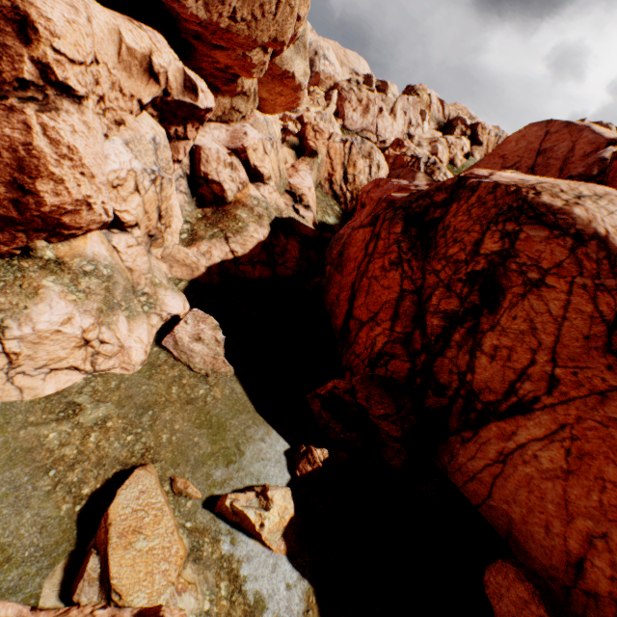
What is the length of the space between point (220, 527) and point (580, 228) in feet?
52.0

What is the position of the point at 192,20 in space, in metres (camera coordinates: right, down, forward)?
(-5.13, -12.70, 13.62)

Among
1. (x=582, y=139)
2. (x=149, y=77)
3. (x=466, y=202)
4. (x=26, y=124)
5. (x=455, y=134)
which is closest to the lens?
(x=26, y=124)

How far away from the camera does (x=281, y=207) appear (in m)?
25.9

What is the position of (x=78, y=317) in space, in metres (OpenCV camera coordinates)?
(-8.06, 0.32, 10.82)

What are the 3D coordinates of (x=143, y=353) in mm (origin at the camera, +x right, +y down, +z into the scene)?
(-6871, 1863, 12820)

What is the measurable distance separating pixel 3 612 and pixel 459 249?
16.2m

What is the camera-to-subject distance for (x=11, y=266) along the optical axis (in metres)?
10.3

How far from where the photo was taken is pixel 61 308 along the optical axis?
10406 millimetres

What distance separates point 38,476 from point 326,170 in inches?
1416

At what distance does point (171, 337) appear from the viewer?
550 inches

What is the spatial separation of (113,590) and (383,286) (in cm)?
1404

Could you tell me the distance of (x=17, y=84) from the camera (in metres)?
7.97

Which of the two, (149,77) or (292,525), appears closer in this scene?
(292,525)

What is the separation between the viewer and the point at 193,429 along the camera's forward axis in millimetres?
11391

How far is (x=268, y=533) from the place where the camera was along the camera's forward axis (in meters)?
9.42

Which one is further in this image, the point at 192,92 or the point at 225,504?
the point at 192,92

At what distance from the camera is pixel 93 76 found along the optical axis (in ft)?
32.6

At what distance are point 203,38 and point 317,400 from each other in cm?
1908

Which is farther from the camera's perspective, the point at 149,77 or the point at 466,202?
the point at 466,202

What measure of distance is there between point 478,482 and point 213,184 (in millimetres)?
22753

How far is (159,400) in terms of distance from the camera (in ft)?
38.8

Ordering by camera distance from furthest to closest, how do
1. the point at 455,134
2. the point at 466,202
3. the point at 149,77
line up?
the point at 455,134, the point at 466,202, the point at 149,77
